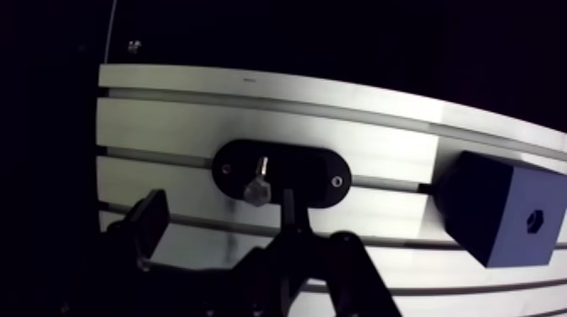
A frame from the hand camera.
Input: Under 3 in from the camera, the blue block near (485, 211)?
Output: nope
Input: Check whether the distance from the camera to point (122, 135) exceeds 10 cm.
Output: yep
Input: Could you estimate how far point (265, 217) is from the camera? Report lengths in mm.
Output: 254 mm
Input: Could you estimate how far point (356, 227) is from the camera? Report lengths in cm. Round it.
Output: 25 cm
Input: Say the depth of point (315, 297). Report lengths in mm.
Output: 268 mm
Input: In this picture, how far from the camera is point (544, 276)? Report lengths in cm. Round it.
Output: 27 cm
